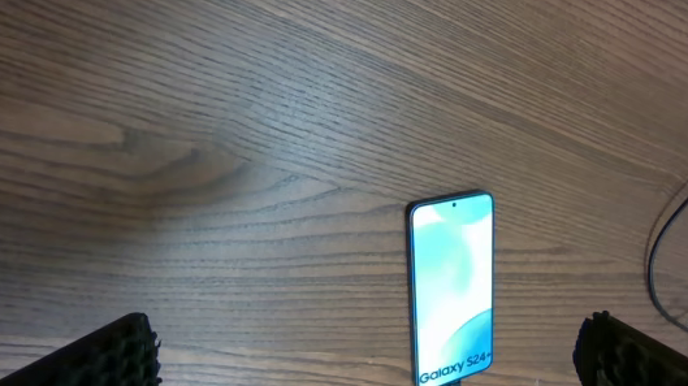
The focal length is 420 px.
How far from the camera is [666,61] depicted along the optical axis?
0.387m

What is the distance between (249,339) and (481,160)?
0.215 m

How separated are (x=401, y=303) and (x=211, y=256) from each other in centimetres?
14.6

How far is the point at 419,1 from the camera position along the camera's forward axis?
283mm

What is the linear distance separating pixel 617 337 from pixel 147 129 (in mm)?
236

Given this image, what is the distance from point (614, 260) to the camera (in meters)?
0.411

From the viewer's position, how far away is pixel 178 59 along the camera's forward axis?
0.237 metres

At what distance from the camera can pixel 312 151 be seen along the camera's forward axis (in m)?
0.275

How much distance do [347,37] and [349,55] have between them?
0.011 m

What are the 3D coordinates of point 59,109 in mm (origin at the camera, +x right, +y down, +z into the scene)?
(-147, -43, 221)

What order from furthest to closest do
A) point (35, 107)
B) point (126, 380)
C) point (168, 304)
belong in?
point (168, 304)
point (35, 107)
point (126, 380)

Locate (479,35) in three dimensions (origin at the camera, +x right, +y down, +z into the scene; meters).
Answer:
(0.100, -0.116, 0.306)

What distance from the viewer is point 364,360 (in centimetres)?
32.1

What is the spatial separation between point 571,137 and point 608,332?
32.5 centimetres

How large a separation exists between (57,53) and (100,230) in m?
0.095

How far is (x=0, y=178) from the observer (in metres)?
0.218

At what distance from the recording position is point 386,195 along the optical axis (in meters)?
0.301

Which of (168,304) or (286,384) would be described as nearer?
(168,304)

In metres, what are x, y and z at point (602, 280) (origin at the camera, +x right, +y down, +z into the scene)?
(0.258, 0.087, 0.410)

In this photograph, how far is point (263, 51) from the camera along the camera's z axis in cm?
25.2

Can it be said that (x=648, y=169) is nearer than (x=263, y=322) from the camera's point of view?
No

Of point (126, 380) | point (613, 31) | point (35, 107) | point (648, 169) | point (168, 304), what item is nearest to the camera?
point (126, 380)
